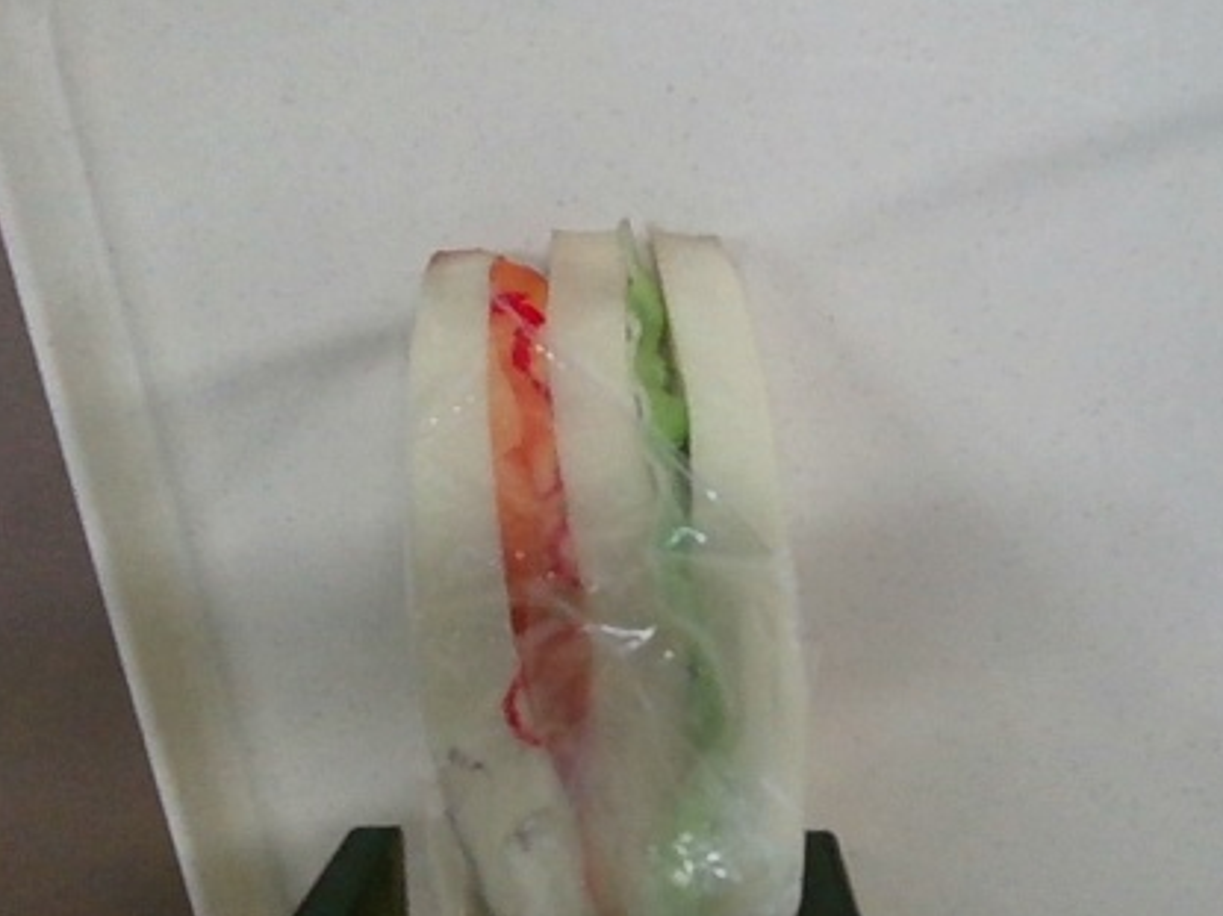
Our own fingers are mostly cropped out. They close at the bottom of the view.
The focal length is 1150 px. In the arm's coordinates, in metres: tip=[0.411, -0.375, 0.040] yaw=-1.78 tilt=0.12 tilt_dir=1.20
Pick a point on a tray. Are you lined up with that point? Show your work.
Tray: at (1150, 148)
Going straight down, the gripper lands at: (598, 881)
Offset right in the image ≈ 0.081 m
Offset up in the image ≈ 0.105 m
Image right, in the arm's axes = (cos(yaw), sin(yaw)) = (cos(-1.78), sin(-1.78)) = (-0.208, -0.978)
Image up, in the arm's axes = (-sin(yaw), cos(yaw)) = (0.978, -0.208)
Move = offset right * image right + offset up * image up = 0.081 * (-0.208, -0.978) + 0.105 * (0.978, -0.208) = (0.086, -0.101) m
New position = tip + move = (0.411, -0.375) + (0.086, -0.101) = (0.497, -0.476) m
Distance to move = sqrt(0.086^2 + (-0.101)^2) = 0.133 m
Lined up (within 0.02 m)? 0.133 >= 0.02, so no
